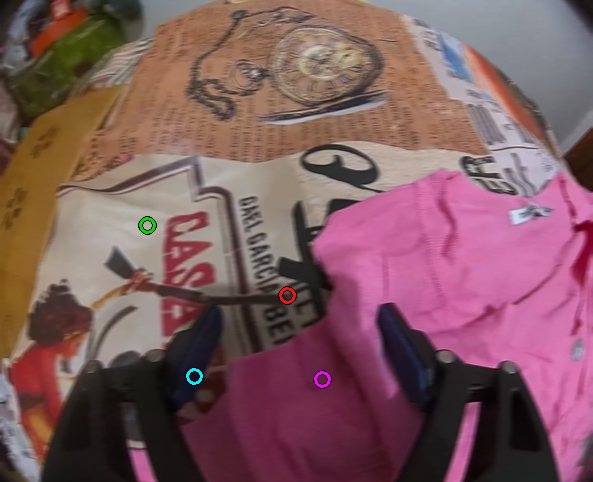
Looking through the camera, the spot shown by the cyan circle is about 7.6 centimetres away.
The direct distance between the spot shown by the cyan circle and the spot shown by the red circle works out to 7.2 centimetres.
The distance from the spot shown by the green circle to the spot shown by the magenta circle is 16.4 centimetres.
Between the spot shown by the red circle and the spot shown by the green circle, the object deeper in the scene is the spot shown by the green circle.
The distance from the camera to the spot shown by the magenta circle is 9.9 centimetres.
